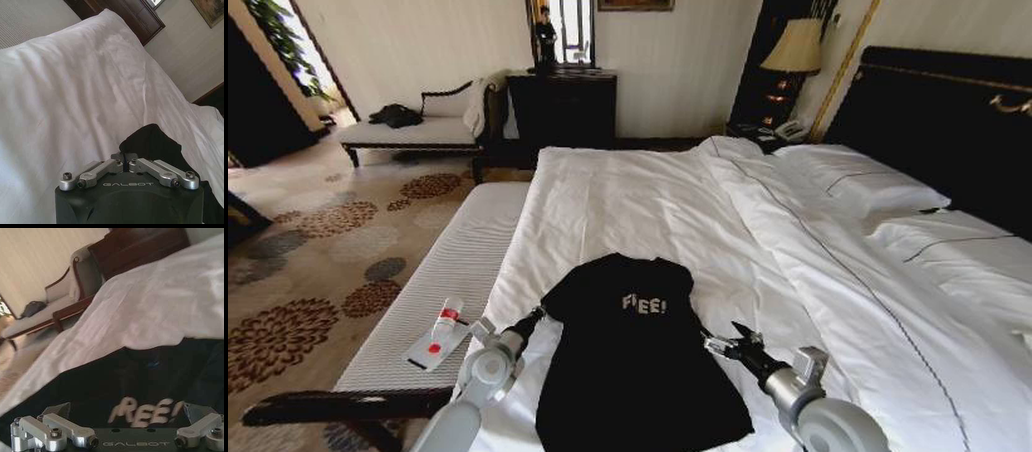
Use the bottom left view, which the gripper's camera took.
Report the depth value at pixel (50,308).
Approx. 3.57 m.
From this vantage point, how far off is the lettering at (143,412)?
Approx. 0.45 m.
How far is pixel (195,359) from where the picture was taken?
Approx. 0.51 m.
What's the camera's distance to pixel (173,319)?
Approx. 0.71 m.
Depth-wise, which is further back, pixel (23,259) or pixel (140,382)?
Pixel (23,259).
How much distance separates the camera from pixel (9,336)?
Approx. 3.85 m.
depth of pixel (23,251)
Approx. 3.88 m.
